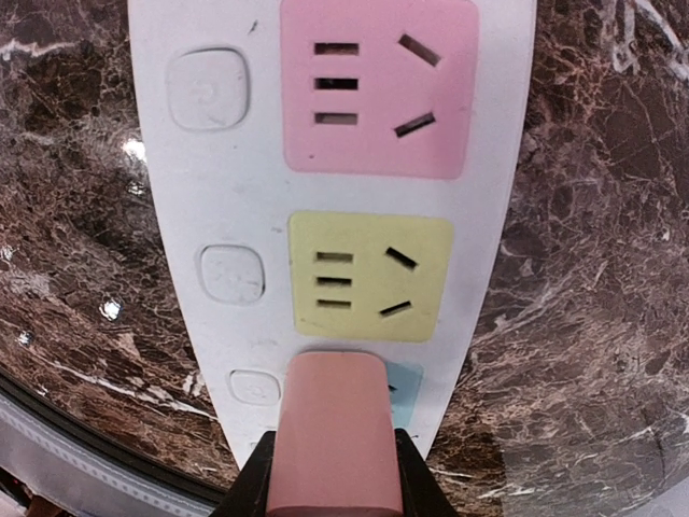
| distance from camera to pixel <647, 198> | 90 millimetres |
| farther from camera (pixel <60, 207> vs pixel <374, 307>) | pixel <60, 207> |
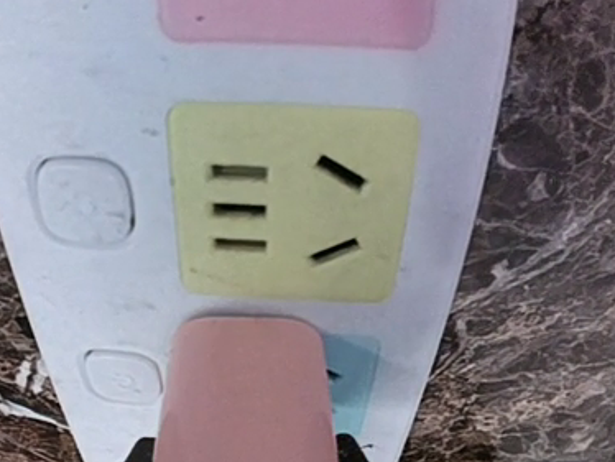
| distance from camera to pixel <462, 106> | 71 millimetres |
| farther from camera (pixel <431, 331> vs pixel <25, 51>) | pixel <431, 331> |
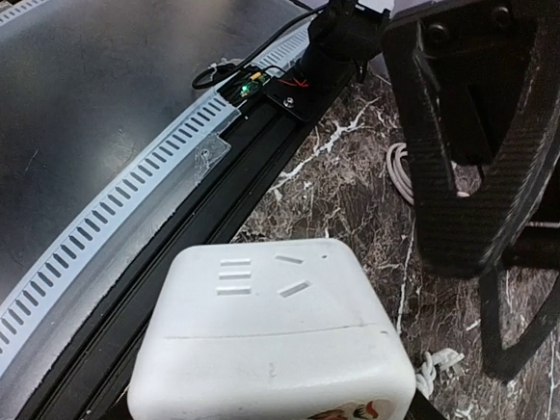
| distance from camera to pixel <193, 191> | 319 millimetres |
